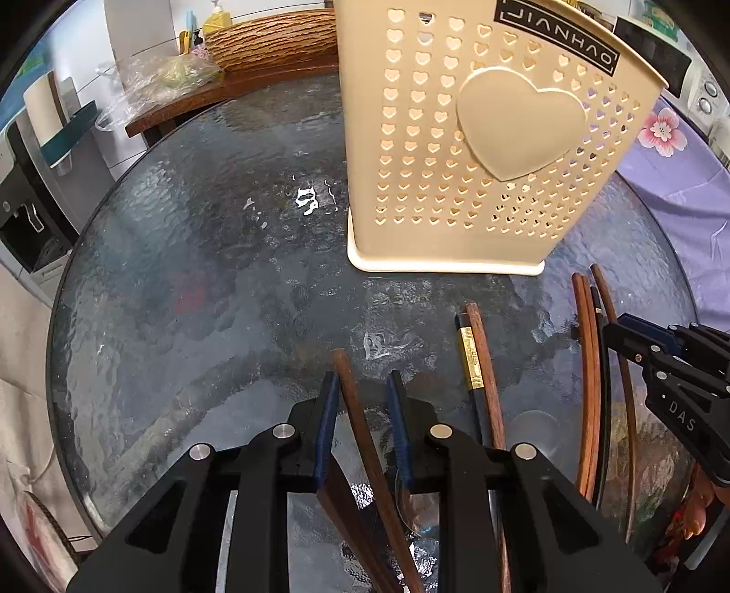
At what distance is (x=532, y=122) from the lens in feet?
0.24

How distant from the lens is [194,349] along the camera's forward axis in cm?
13.8

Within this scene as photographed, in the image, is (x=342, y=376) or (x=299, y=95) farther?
(x=299, y=95)

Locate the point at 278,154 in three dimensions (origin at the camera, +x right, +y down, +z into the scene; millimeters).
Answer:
(-83, -146, 231)

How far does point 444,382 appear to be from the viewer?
133 mm

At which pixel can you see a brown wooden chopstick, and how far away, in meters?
[361,420], 0.117 meters

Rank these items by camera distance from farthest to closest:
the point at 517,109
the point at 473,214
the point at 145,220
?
the point at 145,220, the point at 473,214, the point at 517,109

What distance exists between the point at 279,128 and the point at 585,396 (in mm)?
370

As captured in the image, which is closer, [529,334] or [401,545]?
[401,545]

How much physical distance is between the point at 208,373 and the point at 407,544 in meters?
0.13

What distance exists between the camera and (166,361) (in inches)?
5.27

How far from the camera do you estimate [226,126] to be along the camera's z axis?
0.28 metres

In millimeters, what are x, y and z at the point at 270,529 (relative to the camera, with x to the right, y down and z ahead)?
(-20, 46, 42)

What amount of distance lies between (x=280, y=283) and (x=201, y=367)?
0.07 metres

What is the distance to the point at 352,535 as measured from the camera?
3.56 inches

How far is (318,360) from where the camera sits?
13.8cm

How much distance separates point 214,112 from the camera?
314 millimetres

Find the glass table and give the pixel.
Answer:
(205, 274)

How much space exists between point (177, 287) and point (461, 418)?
189 mm
